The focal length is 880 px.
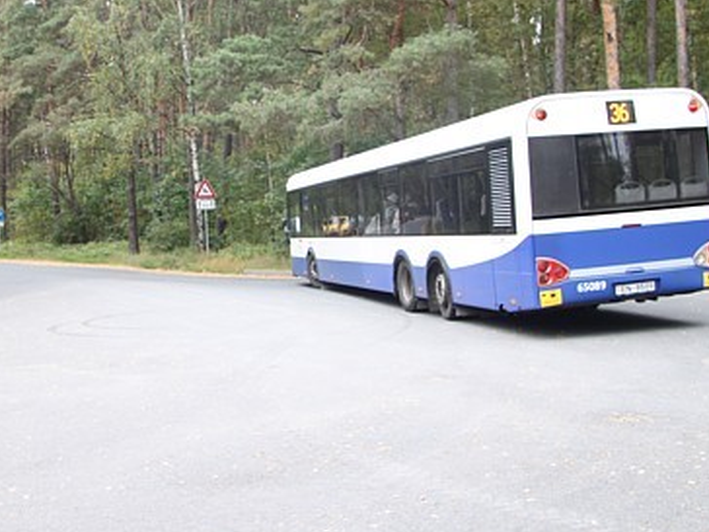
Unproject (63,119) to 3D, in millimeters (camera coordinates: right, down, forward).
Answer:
(-15556, -7802, 45636)

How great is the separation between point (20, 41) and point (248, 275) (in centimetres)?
3022

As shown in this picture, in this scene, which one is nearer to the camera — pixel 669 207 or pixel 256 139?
pixel 669 207

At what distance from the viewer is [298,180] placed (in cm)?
2373

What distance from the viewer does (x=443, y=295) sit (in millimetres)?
14780

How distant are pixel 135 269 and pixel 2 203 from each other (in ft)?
102

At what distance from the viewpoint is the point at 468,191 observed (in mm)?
13433

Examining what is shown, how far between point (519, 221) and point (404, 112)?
1776cm

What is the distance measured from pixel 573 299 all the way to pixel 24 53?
47.9m

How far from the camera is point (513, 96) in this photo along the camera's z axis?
1348 inches

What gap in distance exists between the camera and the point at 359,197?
1885cm

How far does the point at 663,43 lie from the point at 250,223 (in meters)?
21.4

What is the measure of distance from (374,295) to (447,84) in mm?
9520

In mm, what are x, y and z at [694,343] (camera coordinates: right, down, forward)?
(4002, 909, 10765)

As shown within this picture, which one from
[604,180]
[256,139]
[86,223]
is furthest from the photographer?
[86,223]

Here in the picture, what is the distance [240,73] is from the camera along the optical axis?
1207 inches

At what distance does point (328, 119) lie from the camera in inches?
1112

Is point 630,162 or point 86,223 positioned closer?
point 630,162

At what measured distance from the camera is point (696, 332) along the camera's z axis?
11.7m

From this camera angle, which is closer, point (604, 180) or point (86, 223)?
point (604, 180)

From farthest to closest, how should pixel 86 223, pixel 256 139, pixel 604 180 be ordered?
pixel 86 223 > pixel 256 139 > pixel 604 180

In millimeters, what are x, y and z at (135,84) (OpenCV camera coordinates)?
(-9614, -7947, 37621)

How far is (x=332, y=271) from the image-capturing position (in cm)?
2154
